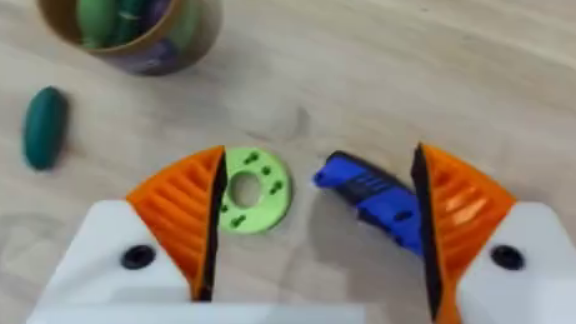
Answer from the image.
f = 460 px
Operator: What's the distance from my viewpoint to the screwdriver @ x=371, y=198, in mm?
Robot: Around 431 millimeters
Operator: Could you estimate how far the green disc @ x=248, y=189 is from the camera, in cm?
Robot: Around 48.2 centimeters
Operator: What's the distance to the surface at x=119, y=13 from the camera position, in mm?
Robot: Around 436 millimeters
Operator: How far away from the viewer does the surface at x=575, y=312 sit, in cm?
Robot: Around 11.7 centimeters
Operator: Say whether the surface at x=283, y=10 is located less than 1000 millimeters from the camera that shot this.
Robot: Yes
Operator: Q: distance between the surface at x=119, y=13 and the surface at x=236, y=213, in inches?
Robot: Around 8.8 inches
